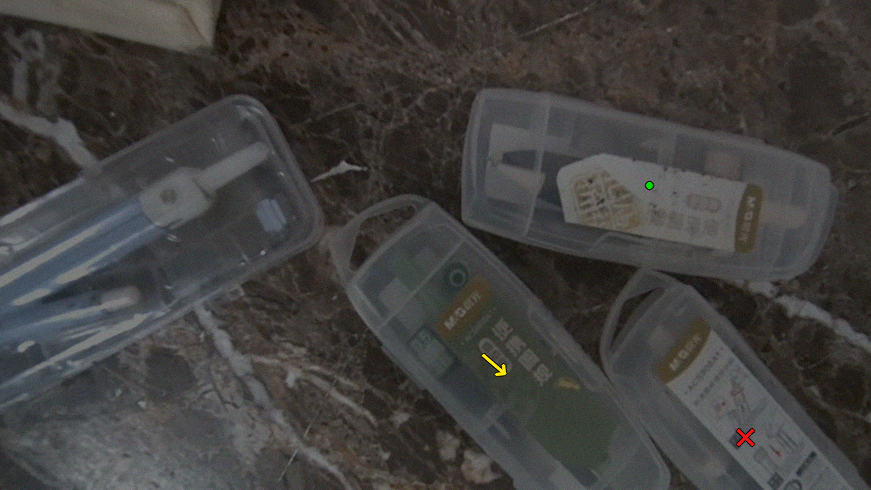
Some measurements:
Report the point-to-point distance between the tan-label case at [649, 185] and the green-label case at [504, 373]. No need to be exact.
~7cm.

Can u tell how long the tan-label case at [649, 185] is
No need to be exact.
~13cm.

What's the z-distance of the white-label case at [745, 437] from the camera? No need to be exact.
~16cm.

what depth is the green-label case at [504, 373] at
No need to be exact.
~14cm.

